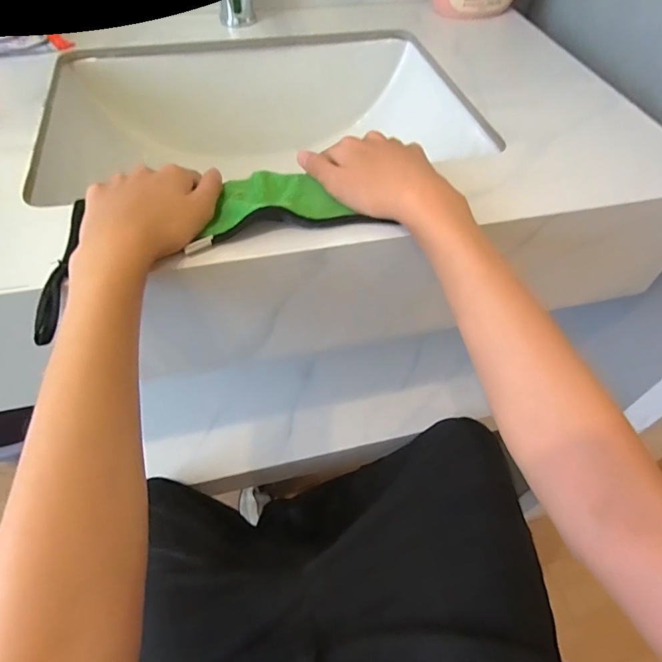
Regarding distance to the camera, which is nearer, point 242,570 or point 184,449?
point 242,570

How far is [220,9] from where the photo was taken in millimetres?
602

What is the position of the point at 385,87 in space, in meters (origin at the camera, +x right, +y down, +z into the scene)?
(0.076, -0.340, 0.635)

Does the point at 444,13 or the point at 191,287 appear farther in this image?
the point at 444,13

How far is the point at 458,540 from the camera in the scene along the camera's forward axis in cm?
54.4

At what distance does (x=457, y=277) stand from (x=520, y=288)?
0.141ft

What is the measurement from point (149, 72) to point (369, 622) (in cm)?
70.8

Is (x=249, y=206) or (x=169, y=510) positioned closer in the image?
(x=249, y=206)

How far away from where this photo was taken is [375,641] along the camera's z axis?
45.8cm

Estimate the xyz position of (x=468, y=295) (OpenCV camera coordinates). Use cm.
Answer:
(9.6, -2.5, 31.6)

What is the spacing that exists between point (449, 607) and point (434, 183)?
447 millimetres

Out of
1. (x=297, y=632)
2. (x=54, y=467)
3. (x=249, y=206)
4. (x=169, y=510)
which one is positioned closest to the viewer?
(x=54, y=467)

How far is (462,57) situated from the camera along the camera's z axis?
57.1cm

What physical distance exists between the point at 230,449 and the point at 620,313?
1.957 feet

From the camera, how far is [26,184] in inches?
15.28

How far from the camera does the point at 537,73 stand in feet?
1.772

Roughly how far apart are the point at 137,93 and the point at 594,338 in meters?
0.708

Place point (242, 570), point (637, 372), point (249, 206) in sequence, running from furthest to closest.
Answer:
point (637, 372) → point (242, 570) → point (249, 206)

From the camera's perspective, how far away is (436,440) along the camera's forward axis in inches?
25.37

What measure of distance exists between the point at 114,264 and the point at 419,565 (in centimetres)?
46.4

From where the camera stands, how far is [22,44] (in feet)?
1.715

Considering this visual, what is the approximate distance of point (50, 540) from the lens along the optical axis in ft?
0.699

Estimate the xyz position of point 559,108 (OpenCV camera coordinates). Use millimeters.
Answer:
(238, -232, 472)
